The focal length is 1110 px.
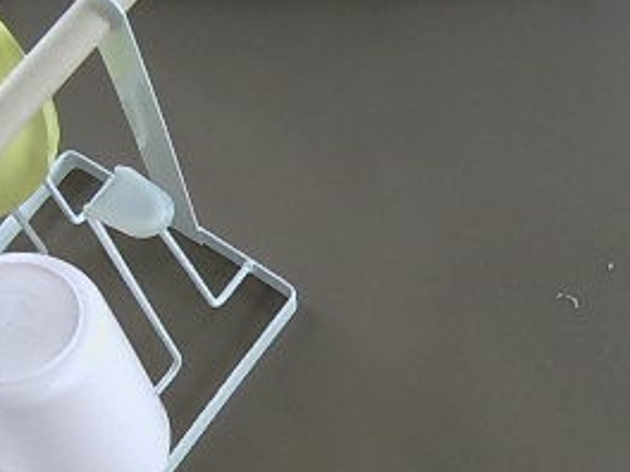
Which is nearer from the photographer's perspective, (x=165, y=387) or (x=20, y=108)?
(x=20, y=108)

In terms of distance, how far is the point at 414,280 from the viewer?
514 mm

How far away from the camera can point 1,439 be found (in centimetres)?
33.8

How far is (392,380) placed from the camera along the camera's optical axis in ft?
1.619

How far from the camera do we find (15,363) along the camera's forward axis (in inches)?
13.05

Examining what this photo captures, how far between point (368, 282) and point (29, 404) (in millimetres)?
216

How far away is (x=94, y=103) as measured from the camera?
0.562 metres

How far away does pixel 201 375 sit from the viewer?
496 mm

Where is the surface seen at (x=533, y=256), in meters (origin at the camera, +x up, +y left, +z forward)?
(-0.009, -0.103, 0.518)

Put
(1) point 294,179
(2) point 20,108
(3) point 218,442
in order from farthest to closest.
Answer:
(1) point 294,179 > (3) point 218,442 > (2) point 20,108

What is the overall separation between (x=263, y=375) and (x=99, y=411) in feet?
0.513

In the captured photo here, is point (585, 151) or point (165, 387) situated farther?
point (585, 151)

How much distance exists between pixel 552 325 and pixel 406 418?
0.081 m

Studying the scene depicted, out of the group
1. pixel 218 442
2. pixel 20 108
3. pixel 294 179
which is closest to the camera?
pixel 20 108

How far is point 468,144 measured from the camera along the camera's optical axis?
545 millimetres

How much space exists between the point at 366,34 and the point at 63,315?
0.930ft

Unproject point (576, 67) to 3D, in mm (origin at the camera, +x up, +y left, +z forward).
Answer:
(84, -131, 562)

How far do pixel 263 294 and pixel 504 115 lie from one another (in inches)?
5.91

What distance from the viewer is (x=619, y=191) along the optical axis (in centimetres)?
53.1

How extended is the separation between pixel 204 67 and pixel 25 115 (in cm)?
21.5

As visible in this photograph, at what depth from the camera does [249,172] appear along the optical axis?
1.775 feet

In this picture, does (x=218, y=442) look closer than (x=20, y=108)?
No

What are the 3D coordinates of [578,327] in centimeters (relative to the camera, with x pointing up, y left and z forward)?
(-4.2, -12.1, 50.2)
